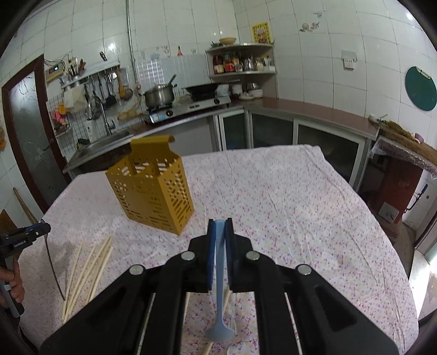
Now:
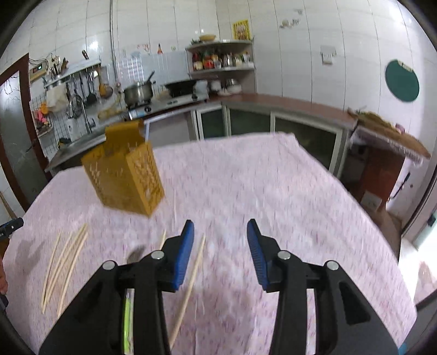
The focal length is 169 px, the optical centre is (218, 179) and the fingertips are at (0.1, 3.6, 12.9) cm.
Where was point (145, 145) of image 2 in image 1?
[176, 163]
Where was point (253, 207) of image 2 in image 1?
[285, 228]
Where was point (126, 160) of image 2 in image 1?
[157, 180]
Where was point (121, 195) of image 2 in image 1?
[149, 212]
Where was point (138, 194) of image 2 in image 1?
[169, 213]
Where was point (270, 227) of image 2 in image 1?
[301, 250]
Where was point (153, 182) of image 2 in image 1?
[184, 201]
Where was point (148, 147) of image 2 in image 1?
[180, 165]
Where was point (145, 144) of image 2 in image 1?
[176, 162]
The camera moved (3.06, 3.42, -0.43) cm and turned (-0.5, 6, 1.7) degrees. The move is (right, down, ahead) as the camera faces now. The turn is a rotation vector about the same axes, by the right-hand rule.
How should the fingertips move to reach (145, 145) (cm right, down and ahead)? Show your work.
Match in image 1: (176, 163)
Lens distortion: too large to triangulate
Depth by eye ≈ 28.3 cm
Right of the camera ≈ -13.4 cm
Down from the camera ≈ -6.2 cm
From the fingertips = (right, down, depth) − fingertips = (-13.4, -6.2, 28.3) − (0.1, 3.6, 12.9) = (-13.5, -9.8, 15.4) cm
Would the fingertips close on that exact spot? no
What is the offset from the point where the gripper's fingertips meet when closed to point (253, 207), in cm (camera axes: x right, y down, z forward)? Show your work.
Match in image 1: (285, 228)
Lens distortion: too large to triangulate
Depth by eye ≈ 30.4 cm
Right of the camera ≈ 6.4 cm
Down from the camera ≈ 5.2 cm
From the fingertips = (right, down, depth) − fingertips = (6.4, 5.2, 30.4) − (0.1, 3.6, 12.9) = (6.3, 1.6, 17.5) cm
Would the fingertips close on that exact spot? no
